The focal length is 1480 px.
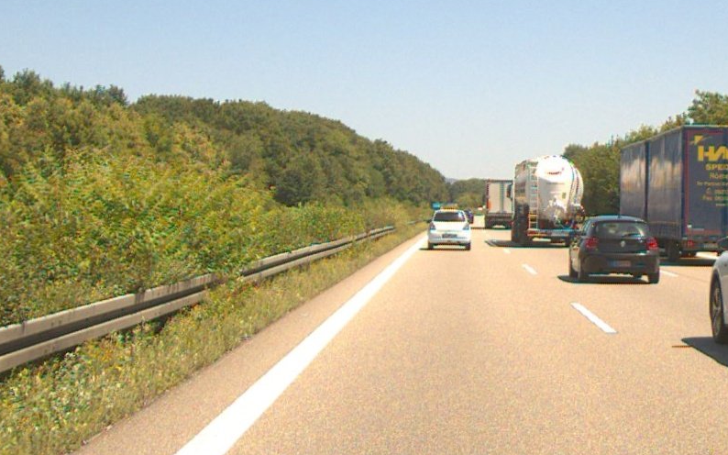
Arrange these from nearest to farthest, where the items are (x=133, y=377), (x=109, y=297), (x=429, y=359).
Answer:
1. (x=133, y=377)
2. (x=109, y=297)
3. (x=429, y=359)

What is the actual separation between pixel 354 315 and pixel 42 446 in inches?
490

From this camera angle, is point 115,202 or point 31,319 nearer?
point 31,319

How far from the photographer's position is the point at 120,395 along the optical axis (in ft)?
36.2

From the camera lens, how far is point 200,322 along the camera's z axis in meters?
16.5

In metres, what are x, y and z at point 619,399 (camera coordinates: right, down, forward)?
(2.09, 1.35, 12.02)

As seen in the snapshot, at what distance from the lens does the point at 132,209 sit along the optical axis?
15701 millimetres

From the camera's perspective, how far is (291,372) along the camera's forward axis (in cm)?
1432

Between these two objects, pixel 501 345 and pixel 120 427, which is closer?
pixel 120 427

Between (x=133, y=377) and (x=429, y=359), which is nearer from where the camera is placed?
(x=133, y=377)

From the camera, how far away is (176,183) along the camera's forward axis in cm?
1804

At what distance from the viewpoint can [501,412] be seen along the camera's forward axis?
37.1ft

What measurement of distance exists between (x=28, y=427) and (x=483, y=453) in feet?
9.09

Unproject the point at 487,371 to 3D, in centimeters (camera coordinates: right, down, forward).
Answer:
(119, 131, 1415)

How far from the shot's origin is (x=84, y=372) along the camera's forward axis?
438 inches

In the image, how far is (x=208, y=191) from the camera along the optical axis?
2038cm

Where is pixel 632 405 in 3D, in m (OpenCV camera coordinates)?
(2.14, 1.35, 11.73)

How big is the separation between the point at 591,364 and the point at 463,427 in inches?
180

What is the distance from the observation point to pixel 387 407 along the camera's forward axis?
11578 millimetres

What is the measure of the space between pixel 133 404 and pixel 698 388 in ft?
16.0

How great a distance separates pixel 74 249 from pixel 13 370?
9.40 feet

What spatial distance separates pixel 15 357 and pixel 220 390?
8.87 feet

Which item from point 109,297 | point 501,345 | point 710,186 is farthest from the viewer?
point 710,186
